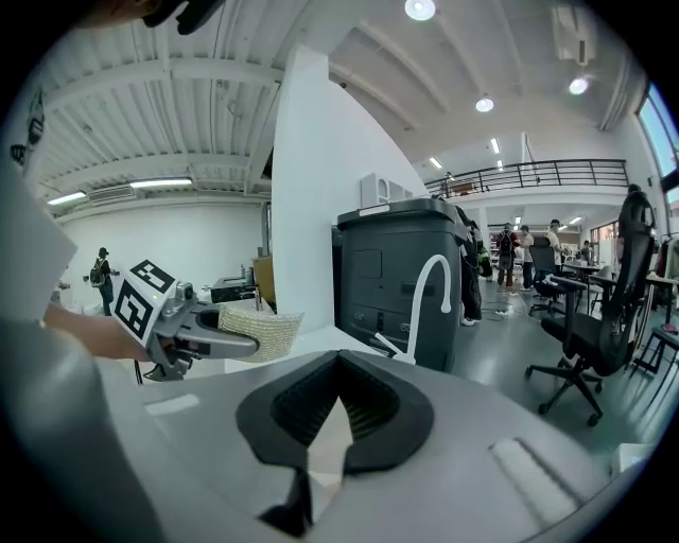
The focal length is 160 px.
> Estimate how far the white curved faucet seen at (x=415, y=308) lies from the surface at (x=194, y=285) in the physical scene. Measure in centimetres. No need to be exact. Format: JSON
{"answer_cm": 402}
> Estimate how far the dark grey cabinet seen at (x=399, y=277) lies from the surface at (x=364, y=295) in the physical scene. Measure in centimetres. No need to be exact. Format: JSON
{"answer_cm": 18}
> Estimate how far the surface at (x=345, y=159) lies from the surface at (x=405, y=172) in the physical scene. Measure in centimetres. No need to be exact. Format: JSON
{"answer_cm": 140}
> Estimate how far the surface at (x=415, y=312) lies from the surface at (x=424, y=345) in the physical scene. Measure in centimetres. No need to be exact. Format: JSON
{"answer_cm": 36}
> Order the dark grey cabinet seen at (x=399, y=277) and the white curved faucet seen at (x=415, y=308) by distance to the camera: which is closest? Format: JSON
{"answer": "white curved faucet"}
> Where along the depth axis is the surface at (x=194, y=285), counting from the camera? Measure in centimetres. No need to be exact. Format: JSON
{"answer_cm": 269}
